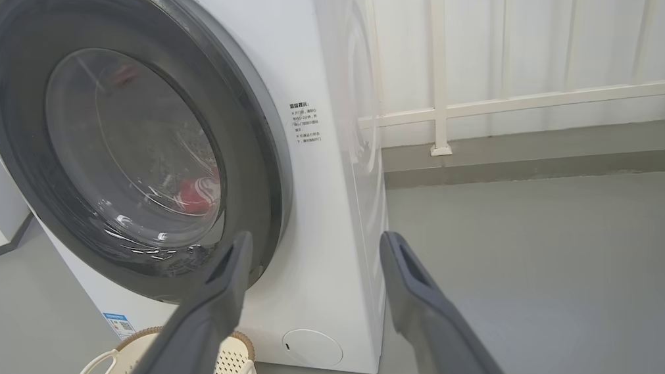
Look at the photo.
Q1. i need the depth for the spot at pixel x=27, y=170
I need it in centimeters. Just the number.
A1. 43.0

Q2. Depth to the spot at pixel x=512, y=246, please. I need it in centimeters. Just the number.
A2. 76.4

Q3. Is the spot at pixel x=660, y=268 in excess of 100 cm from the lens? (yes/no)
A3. No.

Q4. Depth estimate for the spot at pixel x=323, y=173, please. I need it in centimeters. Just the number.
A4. 36.2

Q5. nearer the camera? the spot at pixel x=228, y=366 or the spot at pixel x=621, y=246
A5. spot at pixel x=228, y=366

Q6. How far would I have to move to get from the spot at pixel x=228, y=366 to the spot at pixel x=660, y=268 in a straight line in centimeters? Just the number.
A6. 83.5

